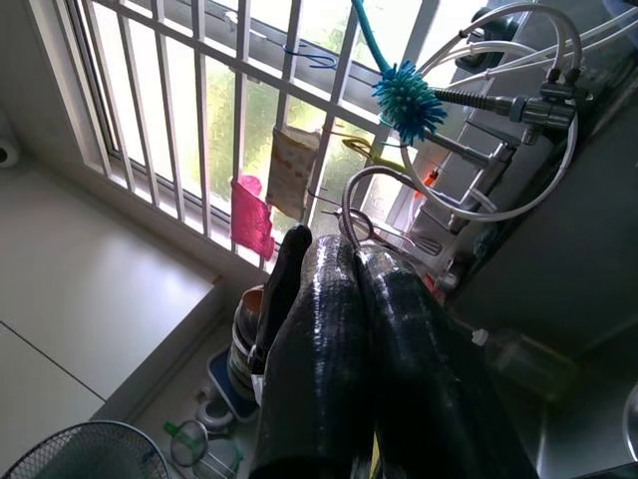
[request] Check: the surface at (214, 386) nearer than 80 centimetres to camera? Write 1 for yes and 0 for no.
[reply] 0
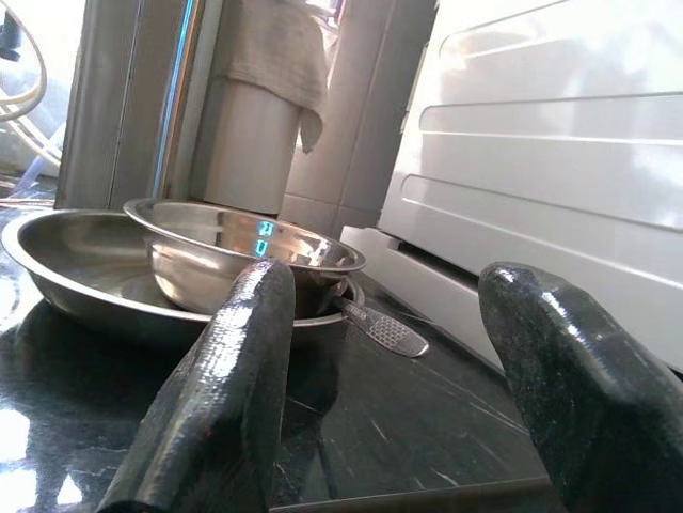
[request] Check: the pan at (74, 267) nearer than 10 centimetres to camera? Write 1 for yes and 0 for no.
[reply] 0
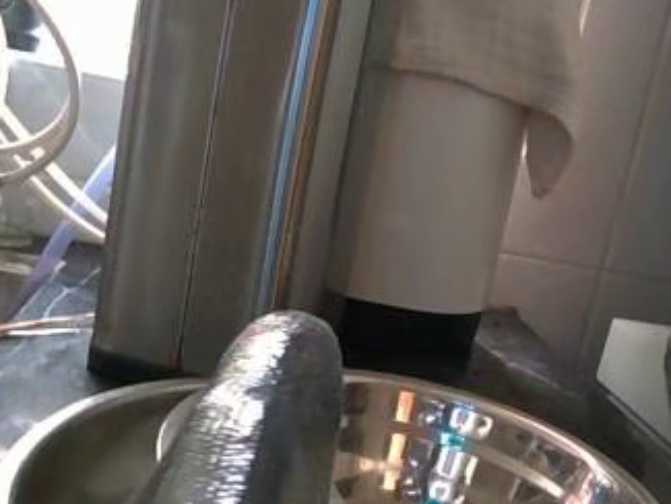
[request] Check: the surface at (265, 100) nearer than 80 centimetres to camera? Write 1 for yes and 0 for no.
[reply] 1
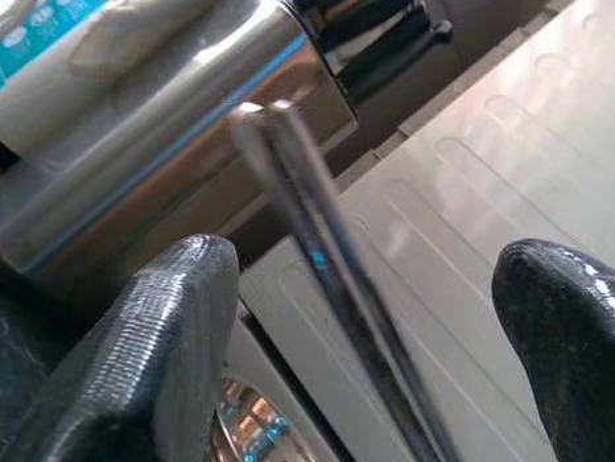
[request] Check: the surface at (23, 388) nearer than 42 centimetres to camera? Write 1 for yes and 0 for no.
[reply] 1
